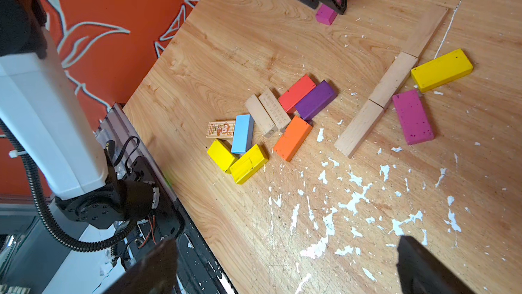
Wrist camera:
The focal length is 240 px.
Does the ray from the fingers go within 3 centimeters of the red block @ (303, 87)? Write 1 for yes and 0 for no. 0
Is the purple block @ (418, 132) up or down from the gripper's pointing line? Down.
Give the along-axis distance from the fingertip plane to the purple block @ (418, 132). Around 18.2 centimeters.
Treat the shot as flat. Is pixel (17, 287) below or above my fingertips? Below.
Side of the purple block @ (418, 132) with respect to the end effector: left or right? Right.
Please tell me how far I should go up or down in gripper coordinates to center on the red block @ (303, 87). Down by 4.1 centimeters.
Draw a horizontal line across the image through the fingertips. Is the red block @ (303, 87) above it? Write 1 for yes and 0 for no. 1.
